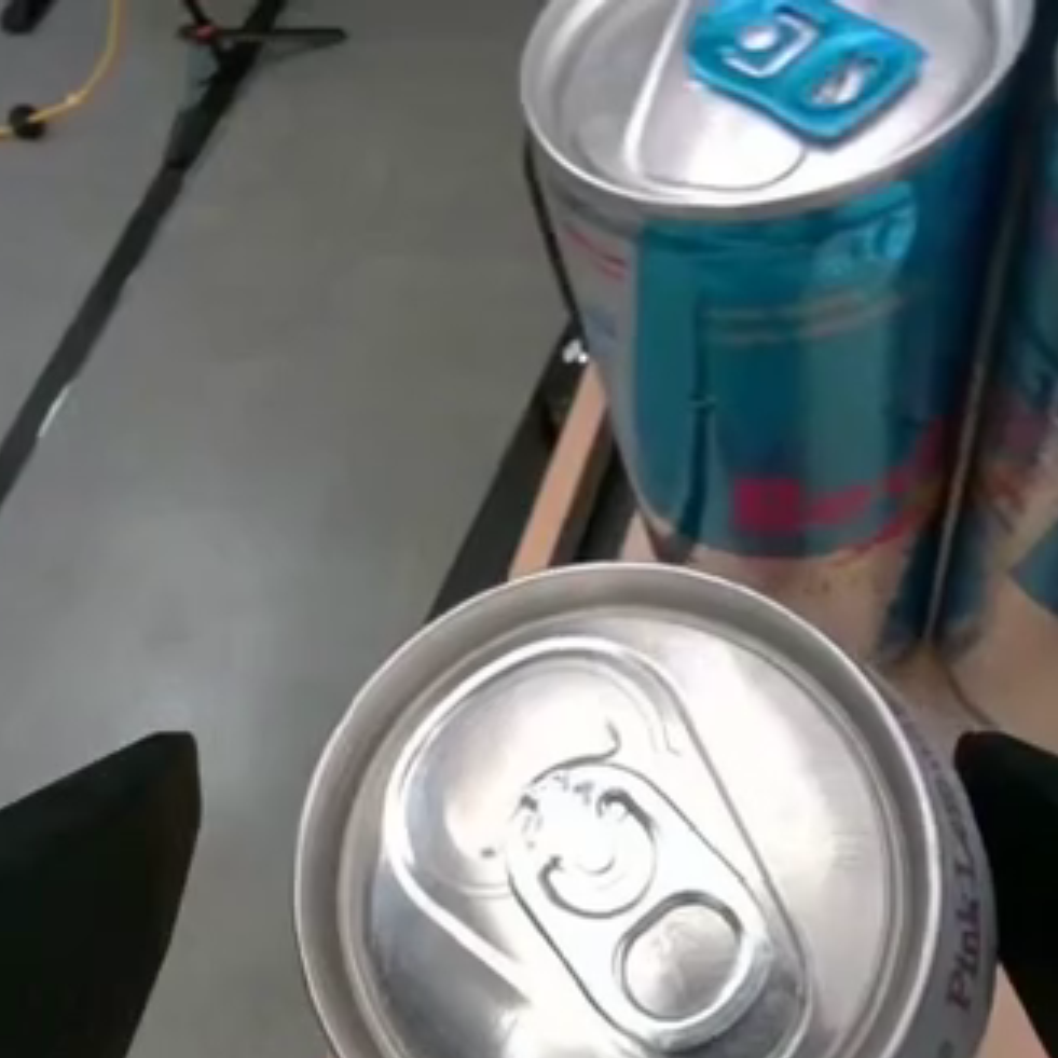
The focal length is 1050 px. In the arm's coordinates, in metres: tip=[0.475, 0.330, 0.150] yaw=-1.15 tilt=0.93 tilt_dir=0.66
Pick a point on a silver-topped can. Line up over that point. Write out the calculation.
Silver-topped can: pixel (635, 859)
Where the gripper would land: (562, 775)
Gap right in the picture ≈ 0.010 m
Gap up in the picture ≈ -0.015 m
Picture right, in the arm's axes = (cos(yaw), sin(yaw)) = (cos(-1.15), sin(-1.15)) = (0.408, -0.913)
Picture up, in the arm's axes = (-sin(yaw), cos(yaw)) = (0.913, 0.408)
Move = gap right × picture right + gap up × picture up = 0.010 × (0.408, -0.913) + (-0.015) × (0.913, 0.408) = (-0.010, -0.015) m
Goal = tip + move = (0.475, 0.330) + (-0.010, -0.015) = (0.465, 0.315) m
Distance to move = √((-0.010)² + (-0.015)²) = 0.018 m
Already lined up (within 0.02 m)? 0.018 < 0.02, so yes
